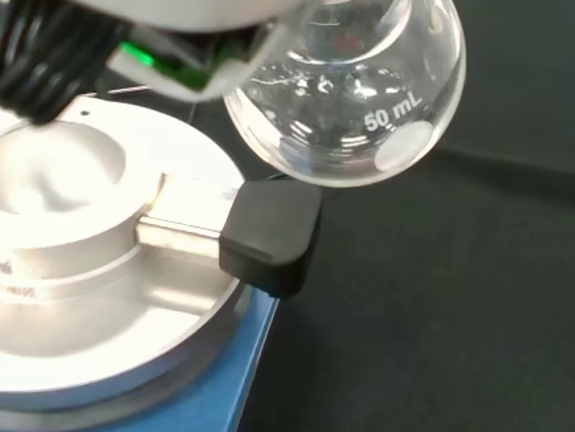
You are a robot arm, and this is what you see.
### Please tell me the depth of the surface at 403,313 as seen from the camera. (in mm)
That's 397mm.

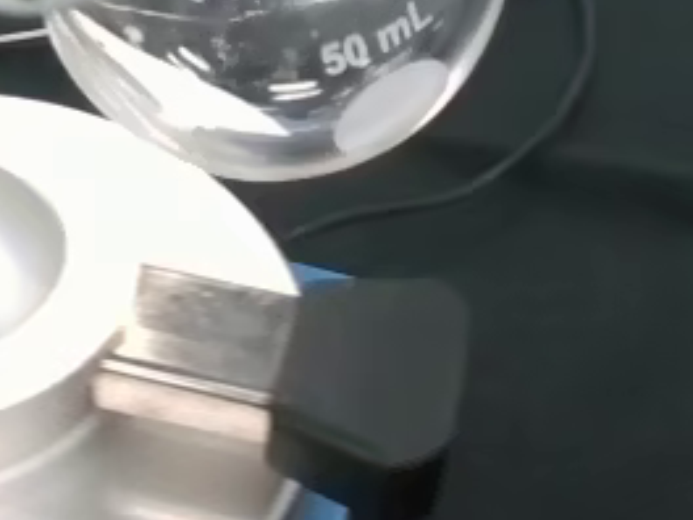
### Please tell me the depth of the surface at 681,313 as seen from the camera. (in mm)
That's 444mm.

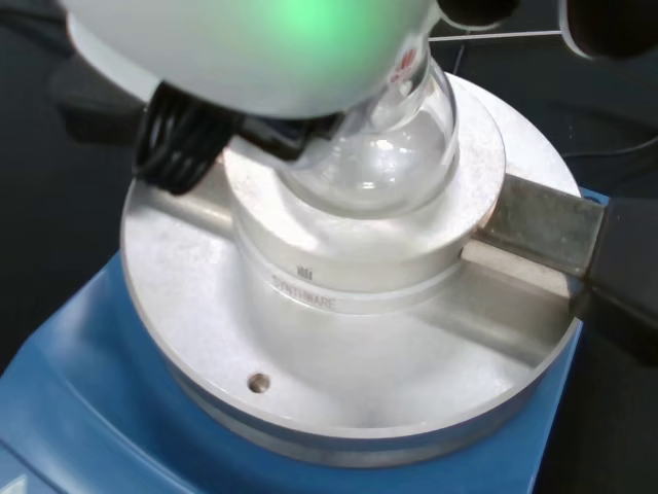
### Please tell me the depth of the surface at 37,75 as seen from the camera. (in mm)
That's 366mm.

